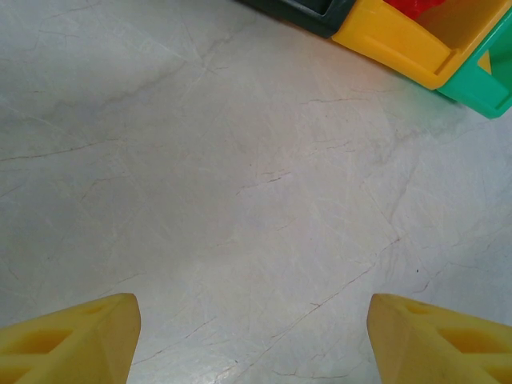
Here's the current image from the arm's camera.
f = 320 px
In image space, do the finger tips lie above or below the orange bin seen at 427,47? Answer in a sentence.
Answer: In the photo, the finger tips are below the orange bin seen at 427,47.
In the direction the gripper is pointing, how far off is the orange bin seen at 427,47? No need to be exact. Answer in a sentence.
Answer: The remaining forward travel before the fingers are even with the orange bin seen at 427,47 is 16 cm.
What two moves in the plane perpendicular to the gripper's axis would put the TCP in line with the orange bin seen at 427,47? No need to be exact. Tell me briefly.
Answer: Move the gripper 12 cm right and 7 cm up.
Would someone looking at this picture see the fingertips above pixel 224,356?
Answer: Yes.
